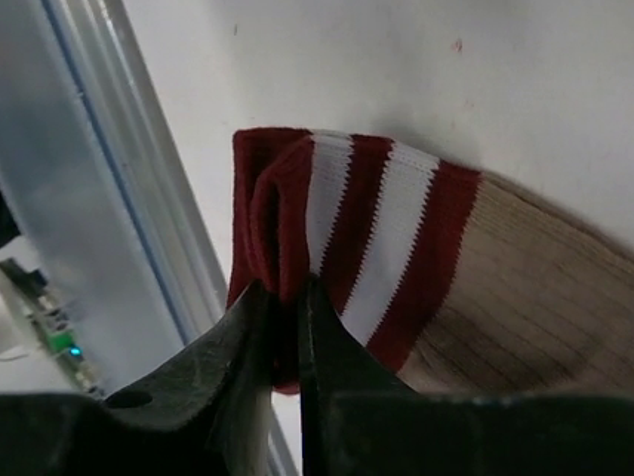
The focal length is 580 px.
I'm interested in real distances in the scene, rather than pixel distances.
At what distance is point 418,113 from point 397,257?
0.034 metres

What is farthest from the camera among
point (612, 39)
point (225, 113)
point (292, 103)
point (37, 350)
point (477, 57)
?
point (37, 350)

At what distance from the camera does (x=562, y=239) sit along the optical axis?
0.373 ft

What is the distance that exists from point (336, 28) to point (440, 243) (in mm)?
58

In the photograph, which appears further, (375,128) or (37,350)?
(37,350)

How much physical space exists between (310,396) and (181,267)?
232 mm

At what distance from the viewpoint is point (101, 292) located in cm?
49.6

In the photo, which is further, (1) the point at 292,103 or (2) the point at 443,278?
(1) the point at 292,103

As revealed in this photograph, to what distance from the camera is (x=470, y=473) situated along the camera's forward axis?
32mm

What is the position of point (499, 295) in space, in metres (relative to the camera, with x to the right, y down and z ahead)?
(0.039, 0.012, 0.126)

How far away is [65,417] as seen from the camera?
38 mm

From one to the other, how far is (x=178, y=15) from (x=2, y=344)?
3.347 ft

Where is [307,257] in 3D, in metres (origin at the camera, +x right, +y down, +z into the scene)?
(-0.002, 0.004, 0.135)

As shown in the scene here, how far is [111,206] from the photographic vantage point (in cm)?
34.7

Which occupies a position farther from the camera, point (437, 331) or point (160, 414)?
point (437, 331)

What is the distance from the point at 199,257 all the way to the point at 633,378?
0.678ft

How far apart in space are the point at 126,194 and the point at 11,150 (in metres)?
0.304

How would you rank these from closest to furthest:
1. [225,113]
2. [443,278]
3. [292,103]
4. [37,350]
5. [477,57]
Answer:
[477,57] < [443,278] < [292,103] < [225,113] < [37,350]

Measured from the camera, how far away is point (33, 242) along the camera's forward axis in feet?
2.262

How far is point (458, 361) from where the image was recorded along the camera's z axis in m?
0.141

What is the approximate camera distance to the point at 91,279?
50.8cm

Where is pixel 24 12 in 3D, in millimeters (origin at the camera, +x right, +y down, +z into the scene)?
(-168, -129, 324)

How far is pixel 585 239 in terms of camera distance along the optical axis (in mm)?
111
